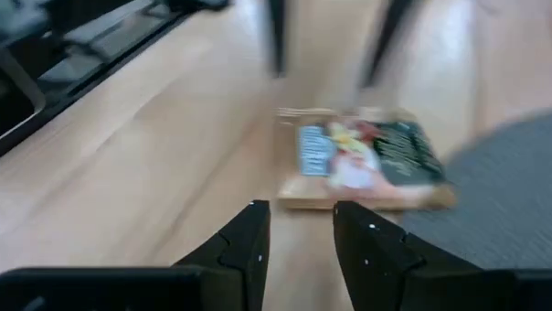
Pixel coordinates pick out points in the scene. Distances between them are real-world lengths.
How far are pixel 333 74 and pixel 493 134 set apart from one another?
94mm

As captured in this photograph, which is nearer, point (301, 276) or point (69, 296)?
point (69, 296)

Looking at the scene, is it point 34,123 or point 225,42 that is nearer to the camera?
point 34,123

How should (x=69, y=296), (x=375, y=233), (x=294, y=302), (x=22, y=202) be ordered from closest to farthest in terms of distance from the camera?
1. (x=69, y=296)
2. (x=375, y=233)
3. (x=294, y=302)
4. (x=22, y=202)

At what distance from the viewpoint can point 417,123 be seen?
6.26 inches

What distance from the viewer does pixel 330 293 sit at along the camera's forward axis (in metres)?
0.106

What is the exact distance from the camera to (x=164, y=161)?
0.492 feet

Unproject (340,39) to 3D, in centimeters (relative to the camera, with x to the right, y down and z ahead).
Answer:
(4.7, -8.4, 21.8)

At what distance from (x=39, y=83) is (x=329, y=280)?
18.4cm

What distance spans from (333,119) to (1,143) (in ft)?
0.565

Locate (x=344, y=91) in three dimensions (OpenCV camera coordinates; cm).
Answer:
(4.1, -3.8, 18.0)

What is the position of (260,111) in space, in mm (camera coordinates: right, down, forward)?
(-9, -25, 171)

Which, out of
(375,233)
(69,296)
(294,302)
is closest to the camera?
(69,296)

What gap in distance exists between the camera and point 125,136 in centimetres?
16.3

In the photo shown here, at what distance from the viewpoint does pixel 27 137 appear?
164 millimetres

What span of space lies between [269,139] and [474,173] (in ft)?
0.323

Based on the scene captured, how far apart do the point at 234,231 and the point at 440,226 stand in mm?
89

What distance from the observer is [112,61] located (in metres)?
0.211

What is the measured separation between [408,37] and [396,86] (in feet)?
0.204

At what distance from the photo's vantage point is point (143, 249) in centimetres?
12.1

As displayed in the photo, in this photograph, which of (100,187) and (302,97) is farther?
(302,97)

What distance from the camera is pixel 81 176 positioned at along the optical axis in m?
0.146

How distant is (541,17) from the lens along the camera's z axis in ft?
0.739
